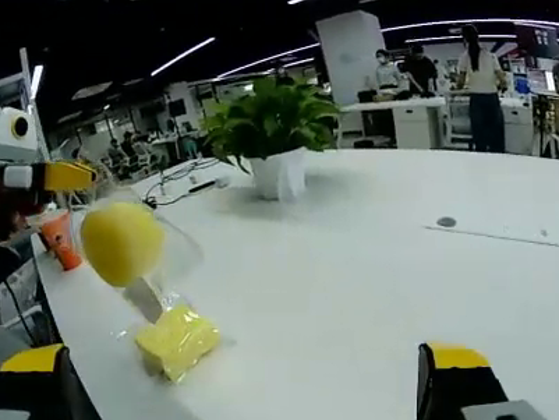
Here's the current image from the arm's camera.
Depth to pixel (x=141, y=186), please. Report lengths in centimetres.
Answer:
146.4 centimetres or so.
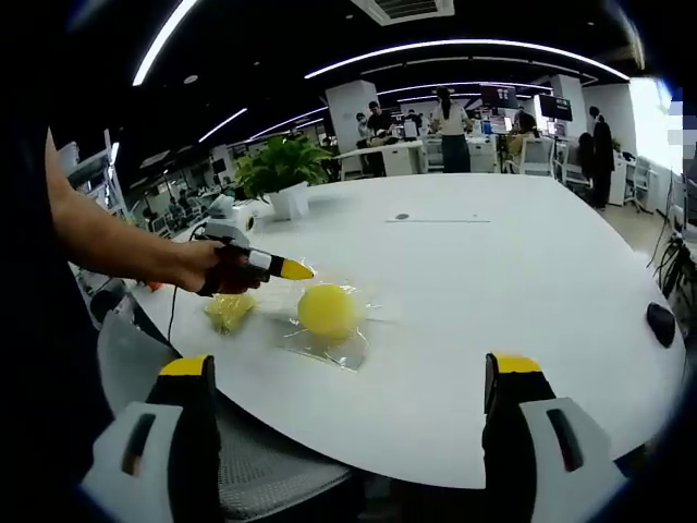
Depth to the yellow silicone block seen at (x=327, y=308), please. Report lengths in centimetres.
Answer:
30.2 centimetres or so.
